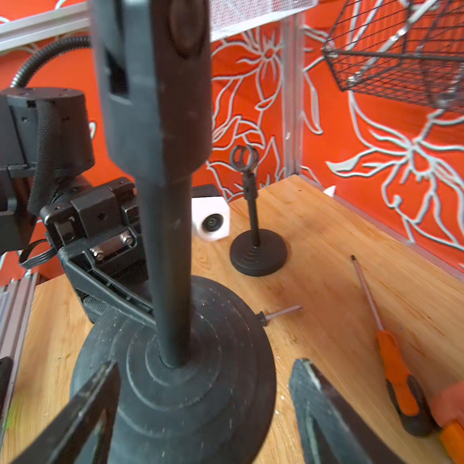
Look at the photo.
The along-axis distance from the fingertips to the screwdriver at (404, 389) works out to 12.4 cm.
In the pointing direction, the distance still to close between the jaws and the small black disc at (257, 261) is 35.8 cm.
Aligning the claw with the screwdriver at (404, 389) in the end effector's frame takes 22.0 cm to the right and 19.4 cm down.
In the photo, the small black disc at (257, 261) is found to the right of the gripper.
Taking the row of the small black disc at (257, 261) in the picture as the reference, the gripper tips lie below it.
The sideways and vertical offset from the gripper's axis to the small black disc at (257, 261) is 9.4 cm to the right and 19.2 cm down.
